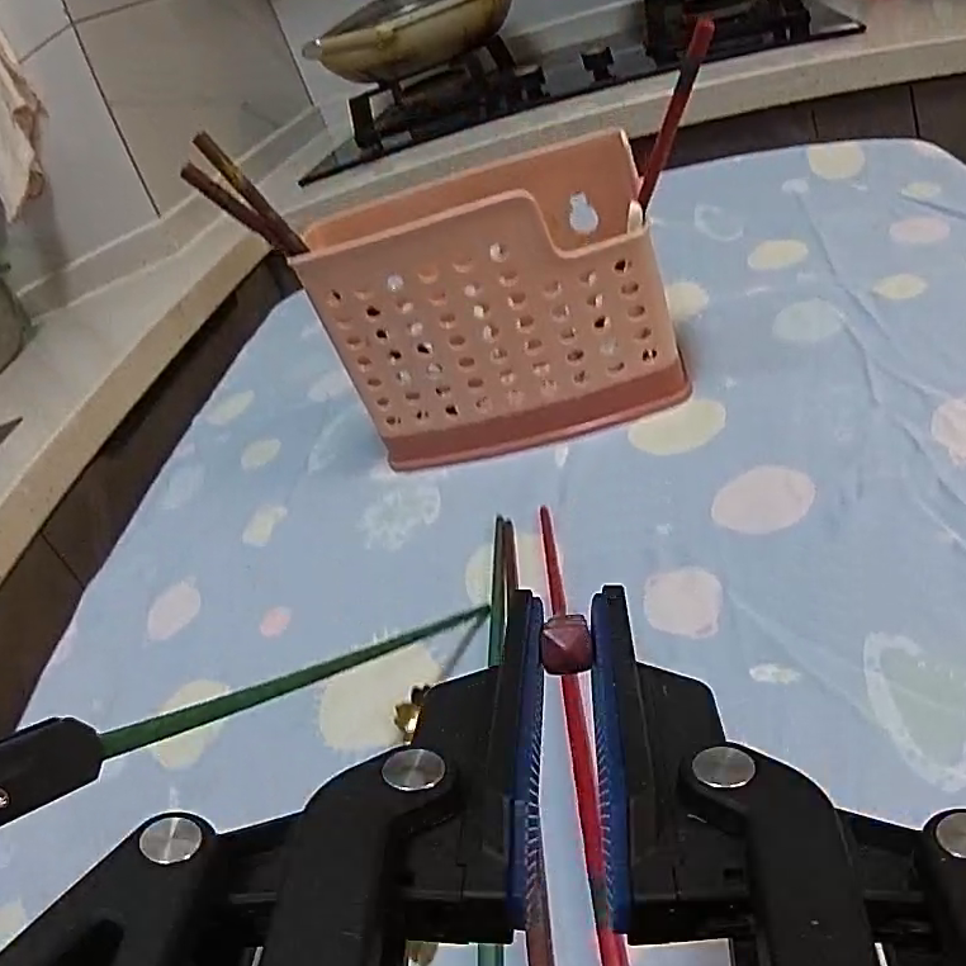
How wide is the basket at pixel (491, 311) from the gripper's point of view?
~178 mm.
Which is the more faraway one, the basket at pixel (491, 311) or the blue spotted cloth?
The basket.
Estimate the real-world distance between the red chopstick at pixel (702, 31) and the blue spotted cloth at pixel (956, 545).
~247 mm.
